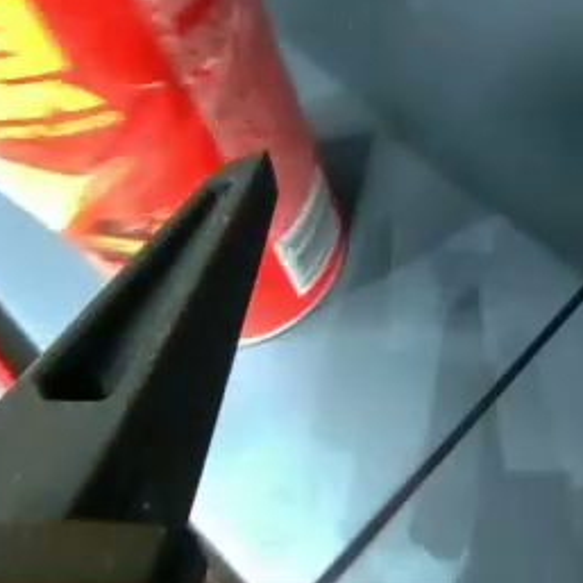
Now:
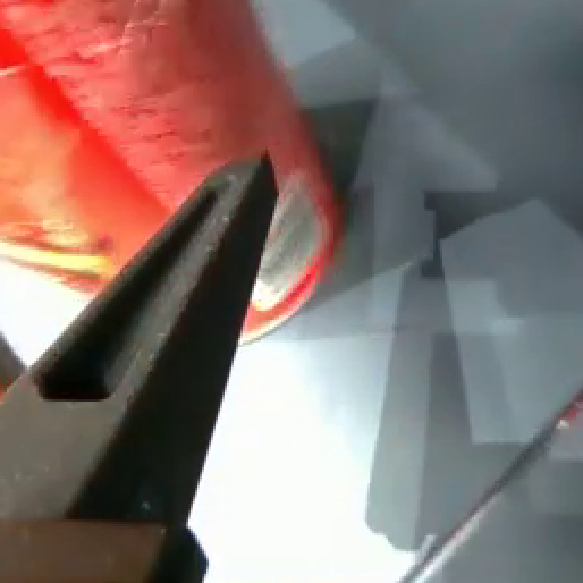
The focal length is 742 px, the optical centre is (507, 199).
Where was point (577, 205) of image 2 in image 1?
[533, 207]
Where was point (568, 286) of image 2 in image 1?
[531, 274]
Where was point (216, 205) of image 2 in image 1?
on the gripper
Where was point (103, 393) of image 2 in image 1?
on the gripper
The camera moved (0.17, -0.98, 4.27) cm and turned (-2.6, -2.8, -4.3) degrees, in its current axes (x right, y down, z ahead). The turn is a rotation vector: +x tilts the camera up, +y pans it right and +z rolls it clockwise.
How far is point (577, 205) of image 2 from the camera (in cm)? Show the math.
Same point in image 1: (533, 207)
Lens distortion: small
With the camera's turn undone = (533, 207) rotated by (2.6, 2.8, 4.3) degrees = (570, 177)
Parallax in y = 177 - 205 = -28 px
Pixels from centre = 177 - 199 = -22 px
Depth = (focal length * move down - pixels from centre * move ahead) / parallax = (742 * (-0.98) - (-22) * 4.27) / (-28) = (-727.16 - (-93.94)) / (-28) = -633.22 / (-28) = 22.6 cm
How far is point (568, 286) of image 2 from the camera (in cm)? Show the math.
Same point in image 1: (531, 274)
Lens distortion: small
With the camera's turn undone = (531, 274) rotated by (2.6, 2.8, 4.3) degrees = (563, 243)
Parallax in y = 243 - 286 = -43 px
Pixels from centre = 243 - 199 = 44 px
Depth = (focal length * move down - pixels from centre * move ahead) / parallax = (742 * (-0.98) - 44 * 4.27) / (-43) = (-727.16 - 187.88) / (-43) = -915.04 / (-43) = 21.3 cm
